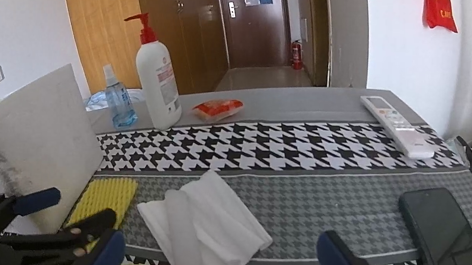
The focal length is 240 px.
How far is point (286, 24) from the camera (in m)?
3.080
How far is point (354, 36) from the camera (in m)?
1.104
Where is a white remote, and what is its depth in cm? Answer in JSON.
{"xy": [413, 144], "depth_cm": 22.9}
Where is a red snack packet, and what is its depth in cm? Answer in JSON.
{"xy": [210, 111], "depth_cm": 37.4}
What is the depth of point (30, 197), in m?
0.169
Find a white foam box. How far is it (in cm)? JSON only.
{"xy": [39, 141], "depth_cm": 21.1}
